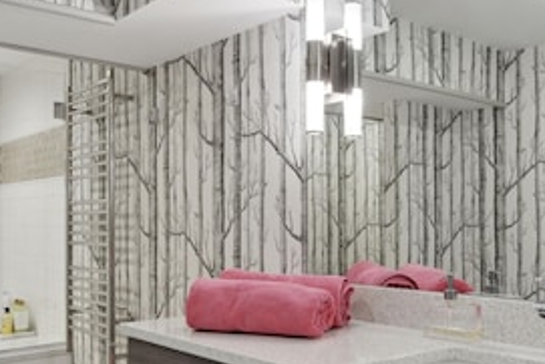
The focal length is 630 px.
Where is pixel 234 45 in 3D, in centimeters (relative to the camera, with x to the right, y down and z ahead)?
(-14, -52, 248)

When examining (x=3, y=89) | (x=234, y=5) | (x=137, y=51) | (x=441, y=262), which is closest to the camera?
(x=441, y=262)

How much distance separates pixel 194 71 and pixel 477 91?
4.57 ft

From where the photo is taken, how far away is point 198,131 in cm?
266

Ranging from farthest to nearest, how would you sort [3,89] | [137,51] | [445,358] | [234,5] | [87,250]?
[3,89] > [87,250] > [137,51] > [234,5] > [445,358]

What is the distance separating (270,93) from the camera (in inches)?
89.5

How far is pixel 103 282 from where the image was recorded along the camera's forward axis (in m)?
3.32

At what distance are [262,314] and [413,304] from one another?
470 millimetres

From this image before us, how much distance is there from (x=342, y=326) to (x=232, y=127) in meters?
0.96

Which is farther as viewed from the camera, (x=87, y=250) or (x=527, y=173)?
(x=87, y=250)

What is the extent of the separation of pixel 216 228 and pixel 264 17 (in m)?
0.82

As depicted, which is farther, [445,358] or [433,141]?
[433,141]

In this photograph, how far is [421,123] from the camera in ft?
6.02

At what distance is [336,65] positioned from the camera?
2.06 meters

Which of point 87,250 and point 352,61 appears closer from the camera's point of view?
point 352,61

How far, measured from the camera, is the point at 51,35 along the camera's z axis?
2.54 m

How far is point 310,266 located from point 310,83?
0.61 meters

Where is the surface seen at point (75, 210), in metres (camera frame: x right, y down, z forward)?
(-1.11, 0.17, 3.64)

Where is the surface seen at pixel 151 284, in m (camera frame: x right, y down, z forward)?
(-0.56, 0.49, 2.98)

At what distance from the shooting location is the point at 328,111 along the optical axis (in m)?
2.08

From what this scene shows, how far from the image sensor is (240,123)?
7.88 feet

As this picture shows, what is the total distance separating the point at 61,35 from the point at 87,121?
3.57 feet

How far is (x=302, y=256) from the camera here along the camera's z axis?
6.99 ft
